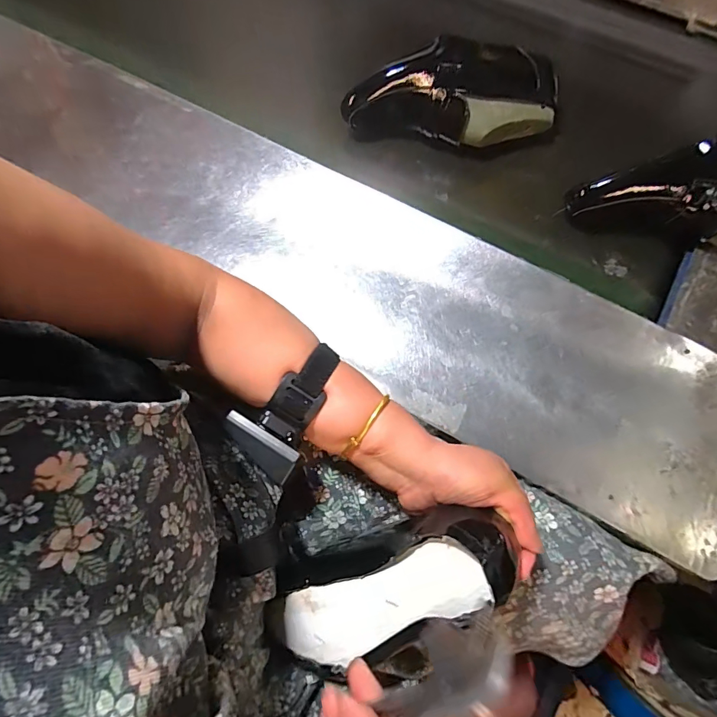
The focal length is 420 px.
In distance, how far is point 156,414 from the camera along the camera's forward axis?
22.9cm

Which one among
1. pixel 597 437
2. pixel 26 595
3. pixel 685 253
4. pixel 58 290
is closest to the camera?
pixel 26 595

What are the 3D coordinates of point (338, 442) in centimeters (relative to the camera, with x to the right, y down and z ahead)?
(-1.5, 6.5, 32.8)

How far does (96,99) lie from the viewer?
597 mm

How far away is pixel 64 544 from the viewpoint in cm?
16.6

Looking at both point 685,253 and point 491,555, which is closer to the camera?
point 491,555

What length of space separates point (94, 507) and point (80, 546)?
1.5 centimetres

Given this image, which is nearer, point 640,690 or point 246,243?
point 246,243

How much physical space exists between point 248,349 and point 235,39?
3.306 feet

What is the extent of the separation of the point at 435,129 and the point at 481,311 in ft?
0.92

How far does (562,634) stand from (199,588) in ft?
1.08

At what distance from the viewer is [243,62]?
103.4 centimetres

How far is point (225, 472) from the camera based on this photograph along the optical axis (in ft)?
1.12

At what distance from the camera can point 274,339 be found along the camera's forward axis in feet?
1.05

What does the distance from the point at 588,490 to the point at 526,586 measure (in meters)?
0.13

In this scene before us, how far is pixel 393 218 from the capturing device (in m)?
0.51

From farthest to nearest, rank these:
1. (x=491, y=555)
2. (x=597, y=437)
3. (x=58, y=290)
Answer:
(x=597, y=437)
(x=491, y=555)
(x=58, y=290)

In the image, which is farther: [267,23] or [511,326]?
[267,23]

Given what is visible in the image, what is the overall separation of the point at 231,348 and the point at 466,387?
10.56 inches

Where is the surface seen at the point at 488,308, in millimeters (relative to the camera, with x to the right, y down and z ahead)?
(151, -58, 492)

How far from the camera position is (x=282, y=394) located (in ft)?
1.03

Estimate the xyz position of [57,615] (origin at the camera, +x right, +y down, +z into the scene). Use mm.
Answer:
(-114, 97, 160)

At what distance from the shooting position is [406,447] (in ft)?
1.04
